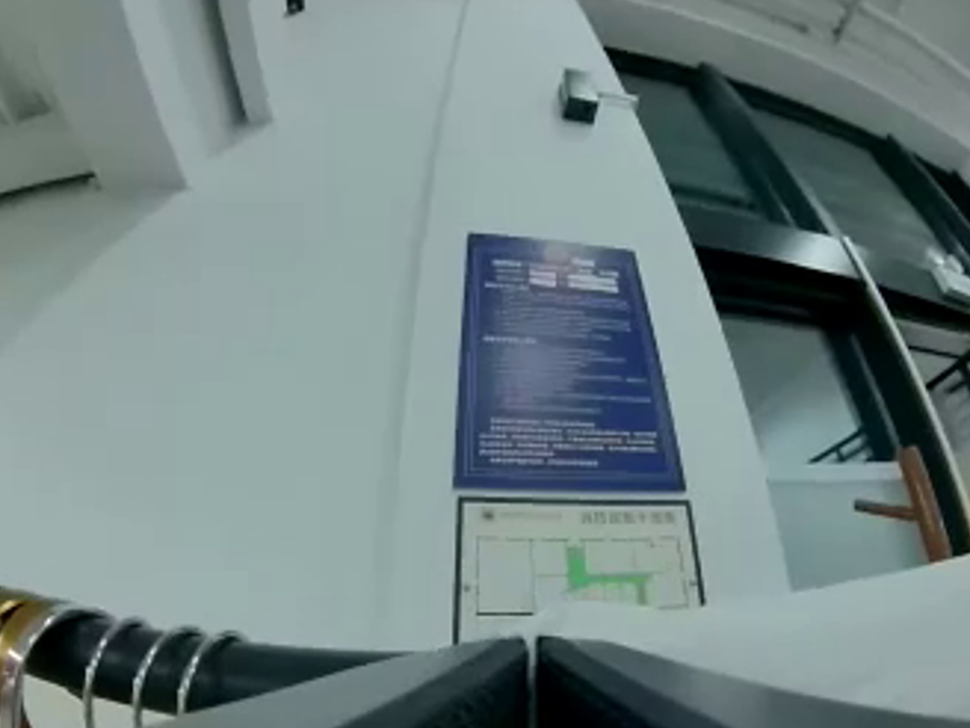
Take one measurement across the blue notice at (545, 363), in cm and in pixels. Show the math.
Physical span ≈ 29.2 cm
Opposite edges: (462, 361), (660, 368)
Apparent span = √((660 - 462)² + (368 - 361)²) = 198 px
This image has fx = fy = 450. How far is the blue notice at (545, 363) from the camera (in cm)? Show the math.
Depth = focal length · physical span / apparent span = 450 · 29.2 / 198 = 66.4 cm
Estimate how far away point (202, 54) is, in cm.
66.3
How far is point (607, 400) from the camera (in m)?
0.612
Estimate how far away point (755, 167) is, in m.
1.881
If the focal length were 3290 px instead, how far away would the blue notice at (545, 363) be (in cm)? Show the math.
Depth = focal length · physical span / apparent span = 3290 · 29.2 / 198 = 485.2 cm
